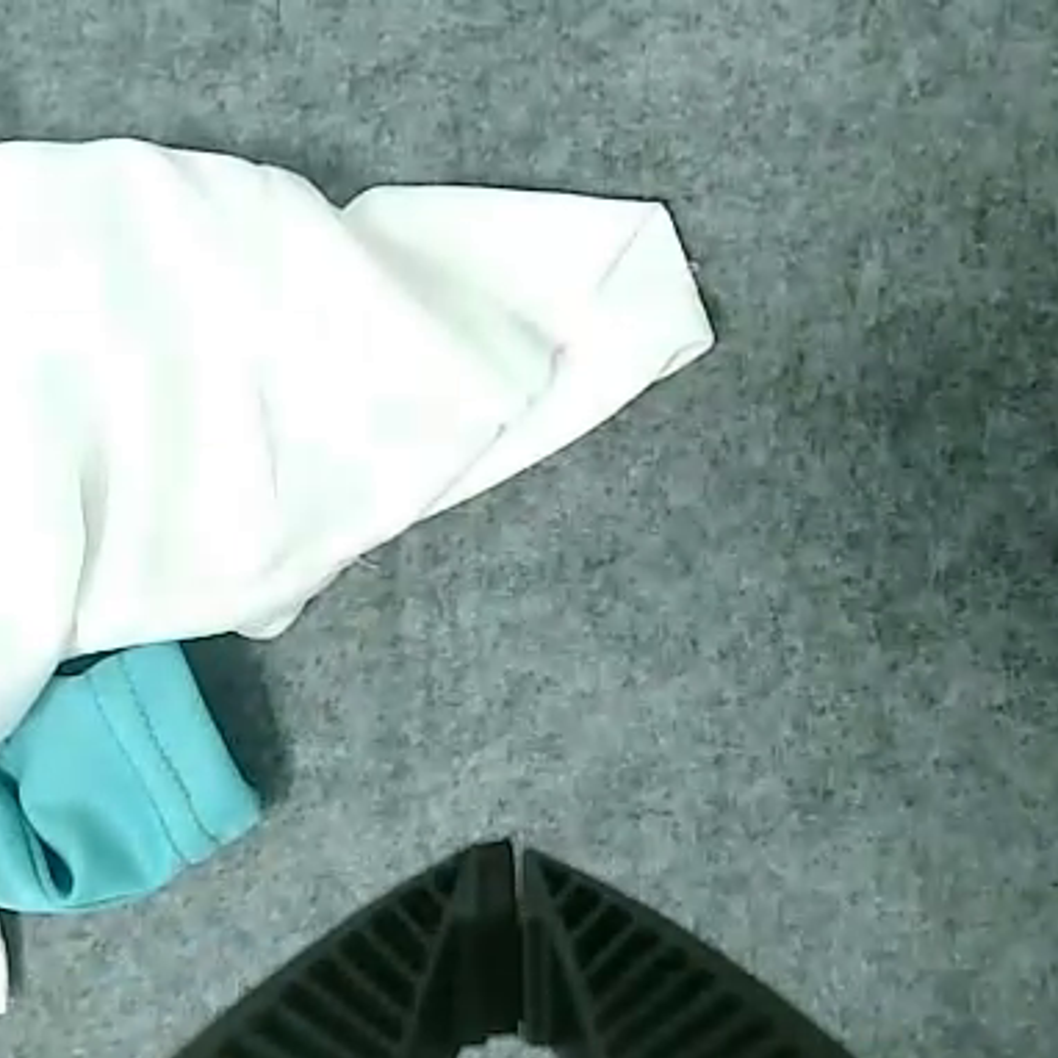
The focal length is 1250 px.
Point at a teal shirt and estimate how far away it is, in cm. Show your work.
Pixel: (114, 787)
Endpoints: (36, 706), (154, 890)
Apparent size = √((154 − 36)² + (890 − 706)²) = 219 px
Physical size ≈ 4.2 cm
Distance = focal length × physical size / apparent size = 1250 × 4.2 / 219 = 24.0 cm
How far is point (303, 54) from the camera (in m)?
0.249
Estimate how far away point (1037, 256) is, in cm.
24.0
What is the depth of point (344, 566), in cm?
25.3
